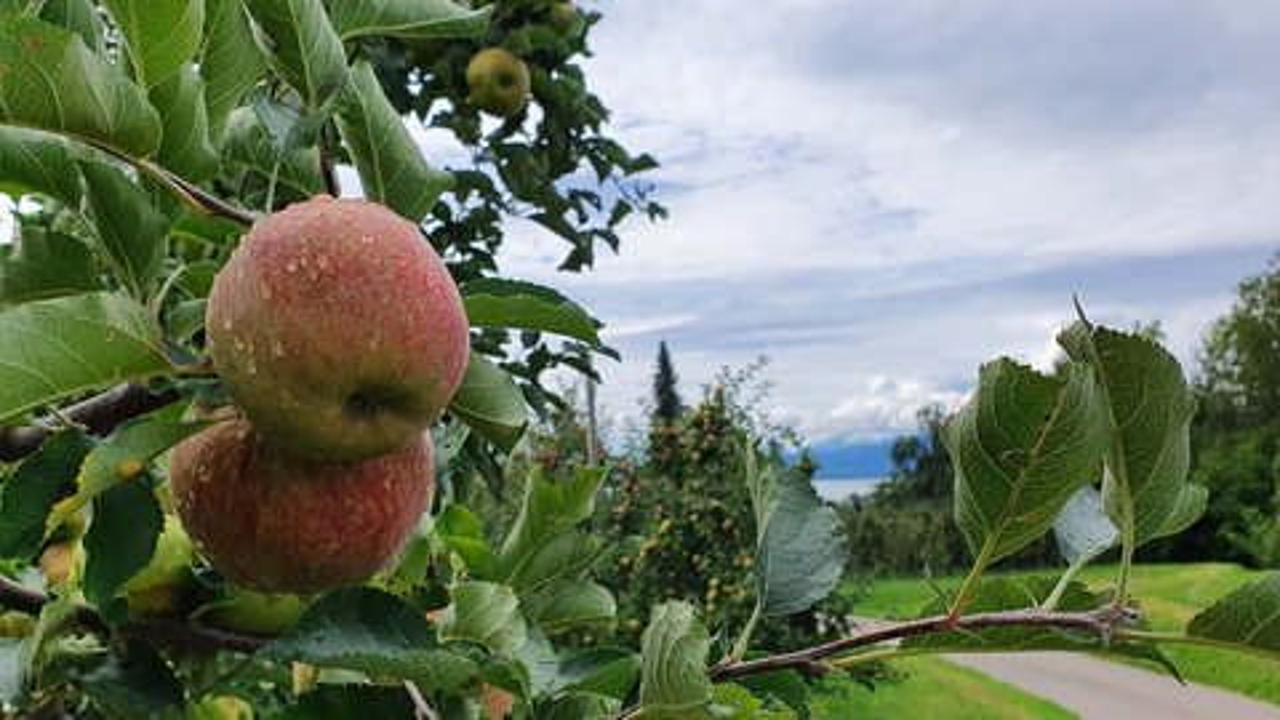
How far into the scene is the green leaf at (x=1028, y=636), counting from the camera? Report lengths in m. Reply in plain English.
The distance from the camera to the green leaf at (x=1028, y=636) is 0.458 m.
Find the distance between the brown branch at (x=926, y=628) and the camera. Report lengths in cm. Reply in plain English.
Along the camera's viewing axis, the brown branch at (x=926, y=628) is 46.5 cm out.
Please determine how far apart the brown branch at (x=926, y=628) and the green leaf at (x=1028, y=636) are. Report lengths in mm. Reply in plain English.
The brown branch at (x=926, y=628) and the green leaf at (x=1028, y=636) are 33 mm apart.
